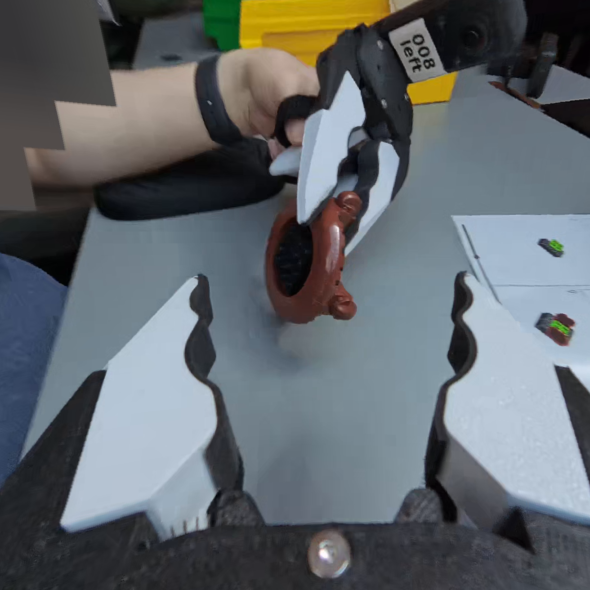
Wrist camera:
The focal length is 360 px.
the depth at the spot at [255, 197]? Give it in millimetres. Roughly 362 mm.
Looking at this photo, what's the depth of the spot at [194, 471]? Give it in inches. Roughly 2.7 in.
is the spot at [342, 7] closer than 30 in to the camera Yep.
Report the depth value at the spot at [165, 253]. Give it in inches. Roughly 12.6 in.
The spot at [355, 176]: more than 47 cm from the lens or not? Nope.
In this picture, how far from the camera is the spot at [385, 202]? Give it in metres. Roughly 0.232 m.
